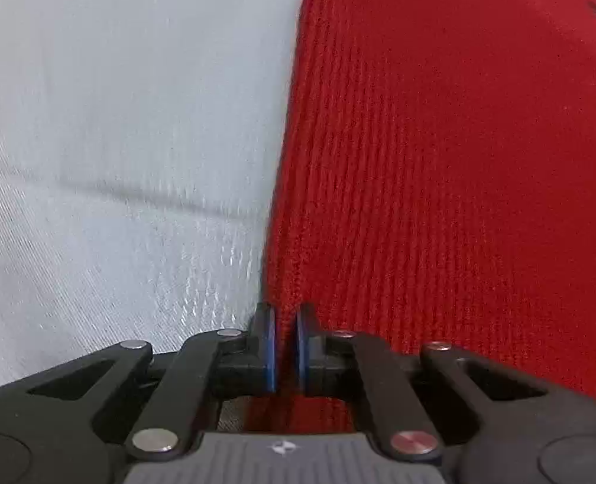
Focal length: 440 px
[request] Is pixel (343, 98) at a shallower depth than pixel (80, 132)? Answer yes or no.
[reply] no
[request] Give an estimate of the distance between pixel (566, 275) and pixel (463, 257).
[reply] Somewhere around 0.062 metres.
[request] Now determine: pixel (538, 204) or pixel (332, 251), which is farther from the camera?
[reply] I'd go with pixel (538, 204).
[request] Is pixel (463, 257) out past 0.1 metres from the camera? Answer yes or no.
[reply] yes
